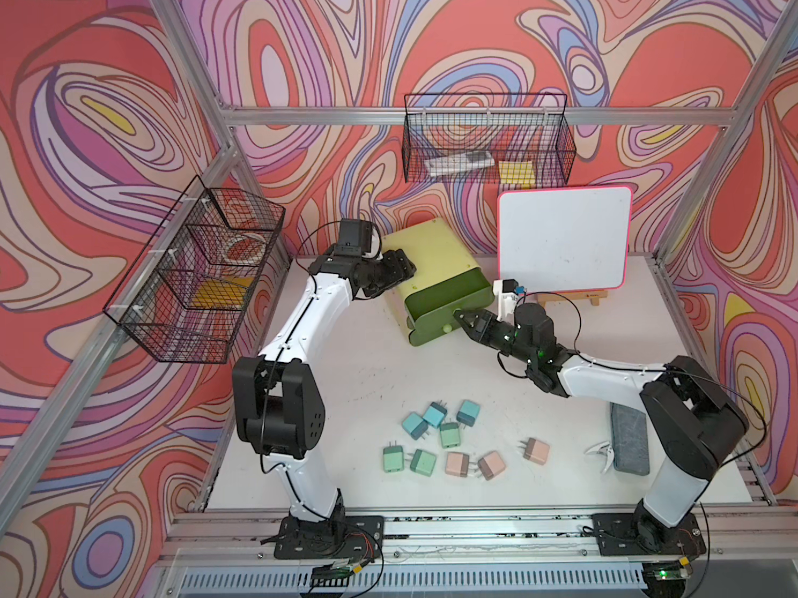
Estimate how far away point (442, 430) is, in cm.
86.3
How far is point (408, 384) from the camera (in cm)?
96.0
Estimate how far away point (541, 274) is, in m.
1.056
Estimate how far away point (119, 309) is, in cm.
63.2
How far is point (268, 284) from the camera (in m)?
1.169
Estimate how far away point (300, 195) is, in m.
1.087
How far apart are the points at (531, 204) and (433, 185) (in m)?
0.281
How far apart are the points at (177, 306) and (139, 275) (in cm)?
8.9
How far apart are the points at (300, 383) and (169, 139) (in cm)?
62.6
